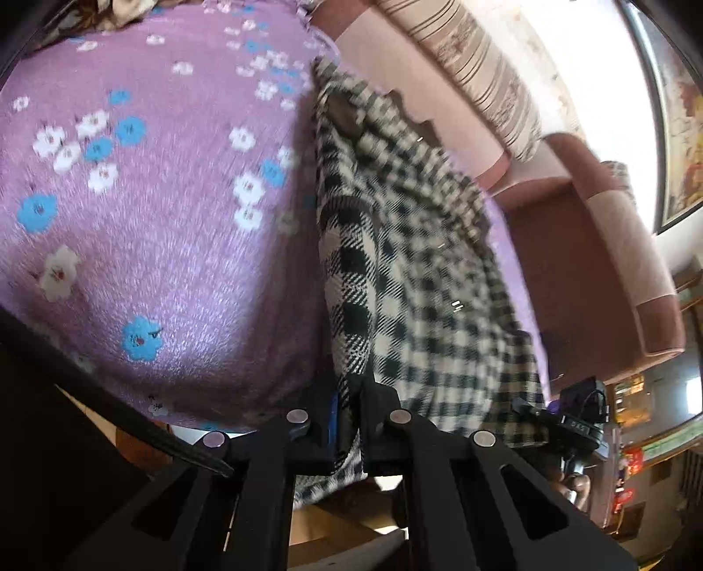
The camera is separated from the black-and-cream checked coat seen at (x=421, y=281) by 24.2 centimeters.
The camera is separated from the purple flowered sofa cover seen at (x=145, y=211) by 10.1 centimeters.
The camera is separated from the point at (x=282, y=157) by 18.4 centimeters.
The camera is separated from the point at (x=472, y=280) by 33.3 centimeters.
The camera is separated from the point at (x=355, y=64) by 50.0 centimeters.
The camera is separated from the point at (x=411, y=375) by 20.0 centimeters.
